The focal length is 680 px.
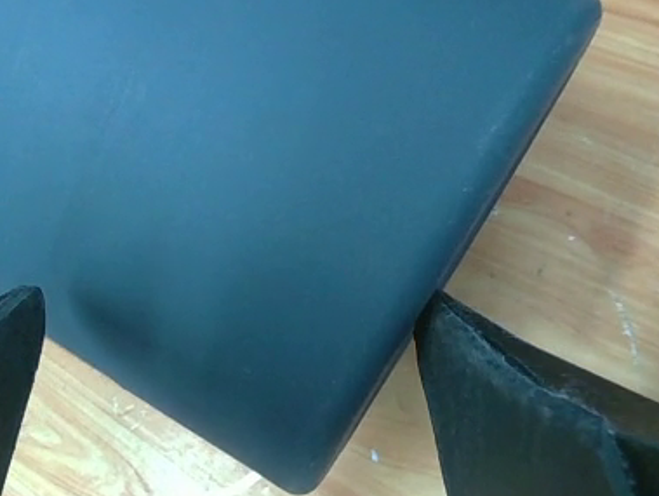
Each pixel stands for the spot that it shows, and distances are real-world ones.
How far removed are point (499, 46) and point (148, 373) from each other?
100 mm

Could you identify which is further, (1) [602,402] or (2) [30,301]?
(2) [30,301]

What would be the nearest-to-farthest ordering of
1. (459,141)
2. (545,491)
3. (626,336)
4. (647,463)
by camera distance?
(647,463), (545,491), (459,141), (626,336)

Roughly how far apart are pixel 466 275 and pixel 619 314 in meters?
0.06

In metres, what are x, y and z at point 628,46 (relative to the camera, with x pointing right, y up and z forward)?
(0.122, 0.083, 0.287)

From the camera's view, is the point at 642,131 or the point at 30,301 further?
the point at 642,131

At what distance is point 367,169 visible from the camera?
0.13 metres

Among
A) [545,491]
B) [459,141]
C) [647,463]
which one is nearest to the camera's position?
[647,463]

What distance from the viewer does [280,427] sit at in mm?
140

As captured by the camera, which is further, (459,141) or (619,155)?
(619,155)

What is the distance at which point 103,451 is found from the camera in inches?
11.20

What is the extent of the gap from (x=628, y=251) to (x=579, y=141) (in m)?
0.05

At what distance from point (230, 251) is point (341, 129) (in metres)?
0.03

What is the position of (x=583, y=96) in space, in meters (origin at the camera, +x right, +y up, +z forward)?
(0.103, 0.062, 0.285)

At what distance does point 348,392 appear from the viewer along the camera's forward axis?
0.14 meters

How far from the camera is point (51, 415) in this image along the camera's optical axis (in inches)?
11.46

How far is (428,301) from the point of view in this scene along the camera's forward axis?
14.3cm

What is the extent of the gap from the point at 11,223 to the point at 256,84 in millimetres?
67

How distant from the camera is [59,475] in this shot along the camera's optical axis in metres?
0.28

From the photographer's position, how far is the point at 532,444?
0.09m

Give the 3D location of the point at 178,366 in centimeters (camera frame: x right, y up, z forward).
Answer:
(-3.3, -2.5, 14.4)

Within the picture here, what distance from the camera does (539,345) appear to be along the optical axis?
0.27m

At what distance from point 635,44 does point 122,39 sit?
0.23m
